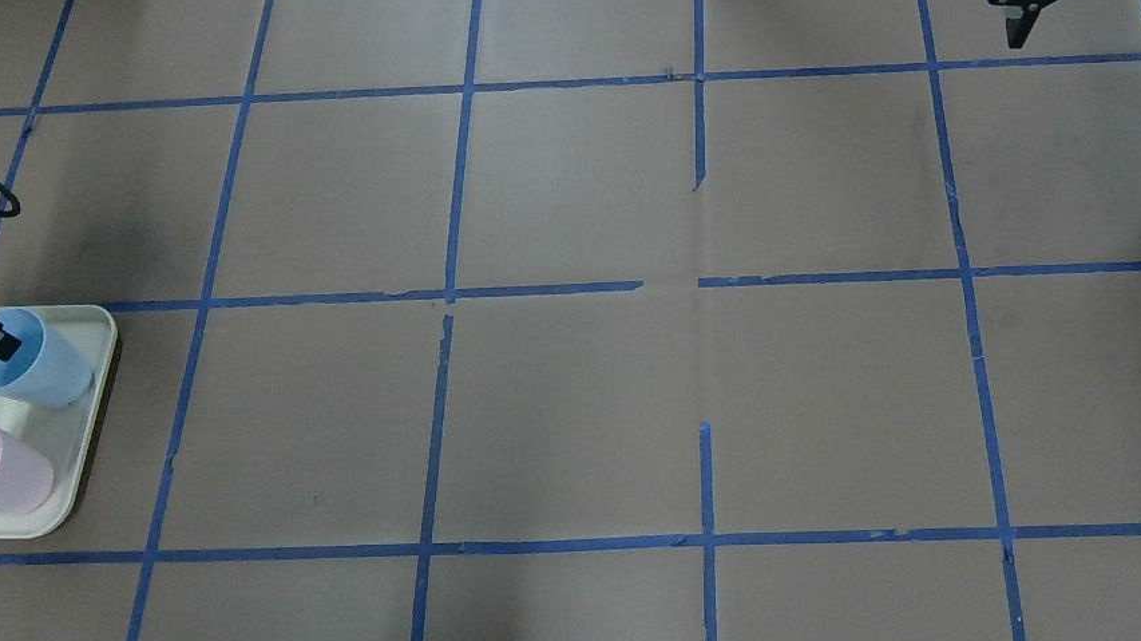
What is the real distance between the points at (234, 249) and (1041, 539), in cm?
79.8
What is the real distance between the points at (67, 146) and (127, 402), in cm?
31.6
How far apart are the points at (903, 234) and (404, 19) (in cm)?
59.5
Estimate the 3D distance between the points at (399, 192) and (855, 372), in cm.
48.7
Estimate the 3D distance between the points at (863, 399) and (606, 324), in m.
0.244
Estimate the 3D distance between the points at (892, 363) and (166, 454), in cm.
65.8
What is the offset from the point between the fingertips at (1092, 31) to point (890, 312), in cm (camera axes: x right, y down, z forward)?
-5.1, 17.2, 30.8
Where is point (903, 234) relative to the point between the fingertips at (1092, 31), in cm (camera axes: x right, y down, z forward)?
-3.1, 9.8, 34.2
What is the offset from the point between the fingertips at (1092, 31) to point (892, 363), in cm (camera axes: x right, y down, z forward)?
-5.4, 21.7, 28.5
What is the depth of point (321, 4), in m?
1.051
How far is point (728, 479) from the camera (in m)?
0.804
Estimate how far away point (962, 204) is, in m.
0.903
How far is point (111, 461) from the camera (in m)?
0.842
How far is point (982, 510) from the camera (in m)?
0.785
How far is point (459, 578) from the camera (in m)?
0.783
